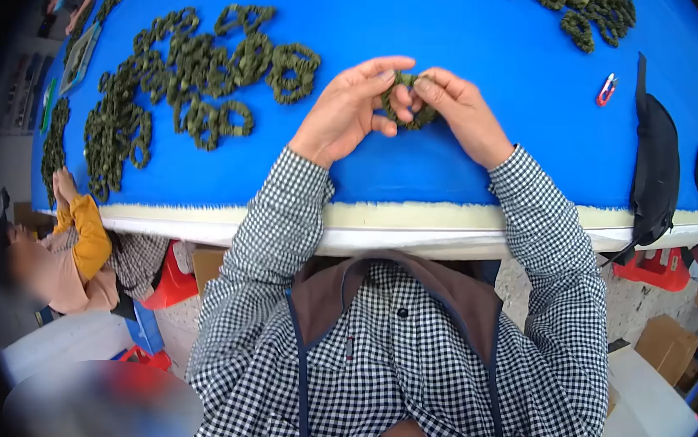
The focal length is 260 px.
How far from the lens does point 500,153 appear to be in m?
0.219

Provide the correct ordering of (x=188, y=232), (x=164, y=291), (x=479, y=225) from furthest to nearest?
1. (x=164, y=291)
2. (x=188, y=232)
3. (x=479, y=225)

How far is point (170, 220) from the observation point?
400 mm

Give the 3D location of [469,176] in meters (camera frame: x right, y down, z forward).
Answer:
(0.147, -0.051, 0.288)

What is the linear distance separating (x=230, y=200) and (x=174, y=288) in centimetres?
83.1

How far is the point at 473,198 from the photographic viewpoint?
11.55 inches

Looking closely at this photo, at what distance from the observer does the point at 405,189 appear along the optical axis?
0.310m

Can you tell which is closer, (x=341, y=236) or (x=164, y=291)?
(x=341, y=236)

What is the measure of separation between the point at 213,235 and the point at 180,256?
143.5 centimetres

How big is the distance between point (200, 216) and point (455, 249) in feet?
1.303

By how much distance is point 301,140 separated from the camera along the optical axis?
244mm

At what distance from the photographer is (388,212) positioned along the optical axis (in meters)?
0.319

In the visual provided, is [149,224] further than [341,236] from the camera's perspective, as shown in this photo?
Yes

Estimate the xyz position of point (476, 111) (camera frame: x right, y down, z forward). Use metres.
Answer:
(0.123, -0.105, 0.213)

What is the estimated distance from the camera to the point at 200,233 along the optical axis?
1.264 ft

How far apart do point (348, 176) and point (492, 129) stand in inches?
7.14

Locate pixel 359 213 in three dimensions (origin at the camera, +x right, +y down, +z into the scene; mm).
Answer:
(13, -6, 327)

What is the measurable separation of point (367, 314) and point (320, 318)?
4.7 centimetres

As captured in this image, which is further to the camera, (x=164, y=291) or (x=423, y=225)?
(x=164, y=291)

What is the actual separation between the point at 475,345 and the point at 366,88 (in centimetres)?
26.8

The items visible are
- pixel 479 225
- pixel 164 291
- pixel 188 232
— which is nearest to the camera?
pixel 479 225

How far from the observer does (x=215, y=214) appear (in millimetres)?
371

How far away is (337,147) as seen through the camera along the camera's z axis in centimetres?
25.7
